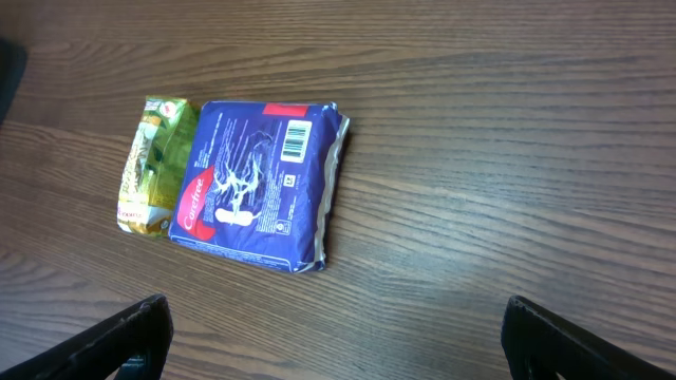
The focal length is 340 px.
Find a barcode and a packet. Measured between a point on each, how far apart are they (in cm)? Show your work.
Barcode: pixel (294, 148), depth ≈ 25.6 cm
Packet: pixel (259, 181), depth ≈ 25.7 cm
Gap across the image ≈ 3.6 cm
Depth gap = 25.7 - 25.6 = 0.1 cm
Straight-line distance = sqrt(gap across the image^2 + depth gap^2) = sqrt(3.6^2 + 0.1^2) = 3.6 cm
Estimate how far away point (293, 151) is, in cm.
25.6
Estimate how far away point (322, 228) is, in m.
0.263
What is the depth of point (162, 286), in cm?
33.6
